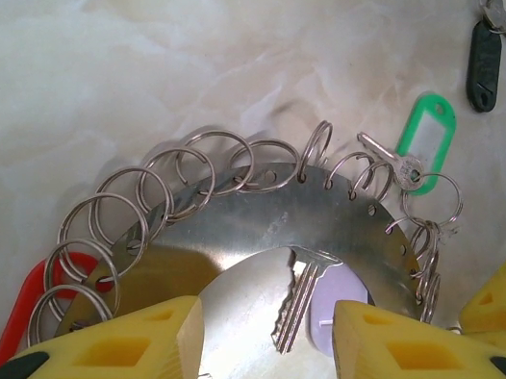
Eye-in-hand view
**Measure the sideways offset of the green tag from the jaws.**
Approximately 70 millimetres right.

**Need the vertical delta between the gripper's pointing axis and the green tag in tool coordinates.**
Shift 15 millimetres up to line up.

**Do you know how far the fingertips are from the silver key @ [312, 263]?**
Roughly 43 millimetres.

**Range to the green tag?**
Looks like 167 millimetres.

